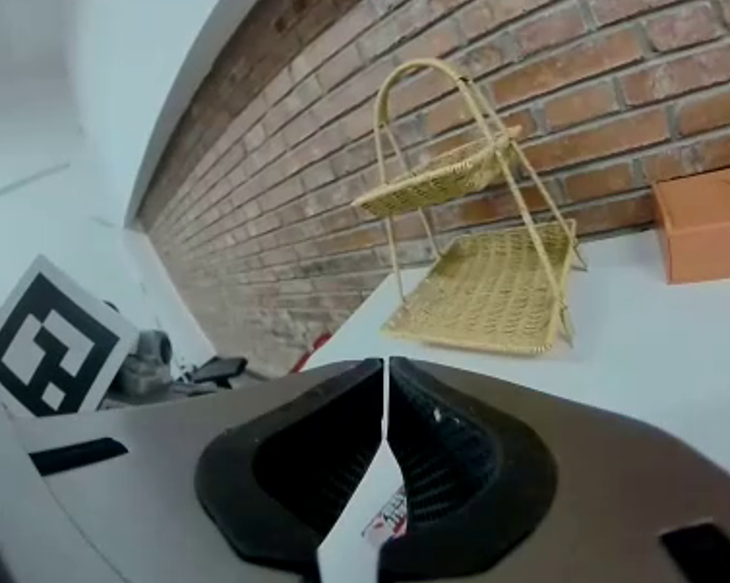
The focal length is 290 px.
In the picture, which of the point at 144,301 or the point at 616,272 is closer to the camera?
the point at 616,272

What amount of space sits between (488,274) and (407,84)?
1.146ft

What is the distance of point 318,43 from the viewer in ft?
1.46

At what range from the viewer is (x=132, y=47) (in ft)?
1.99

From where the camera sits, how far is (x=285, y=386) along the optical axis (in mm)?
95

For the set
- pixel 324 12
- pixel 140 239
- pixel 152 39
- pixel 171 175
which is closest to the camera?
pixel 324 12

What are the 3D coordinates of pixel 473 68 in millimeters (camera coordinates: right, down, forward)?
(165, -329, 339)

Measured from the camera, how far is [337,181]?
0.63m

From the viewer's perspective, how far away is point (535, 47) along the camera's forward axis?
10.79 inches

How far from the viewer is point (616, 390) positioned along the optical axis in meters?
0.21

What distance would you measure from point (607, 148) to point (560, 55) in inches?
5.91

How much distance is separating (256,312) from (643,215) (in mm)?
1406

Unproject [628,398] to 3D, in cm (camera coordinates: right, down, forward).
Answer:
(22.0, 10.6, 20.1)

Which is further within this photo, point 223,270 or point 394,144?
point 223,270

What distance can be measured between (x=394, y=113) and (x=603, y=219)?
401mm

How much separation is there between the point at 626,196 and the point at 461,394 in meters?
0.46

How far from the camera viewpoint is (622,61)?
22.1 centimetres

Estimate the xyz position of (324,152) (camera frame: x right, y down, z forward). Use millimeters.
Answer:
(-95, -307, 601)

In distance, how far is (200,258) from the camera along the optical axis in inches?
58.26

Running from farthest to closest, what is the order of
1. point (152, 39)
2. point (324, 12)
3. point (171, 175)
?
point (171, 175) > point (152, 39) > point (324, 12)

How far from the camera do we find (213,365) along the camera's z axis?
3.170ft

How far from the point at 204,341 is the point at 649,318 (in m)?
2.89

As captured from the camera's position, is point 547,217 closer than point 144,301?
Yes
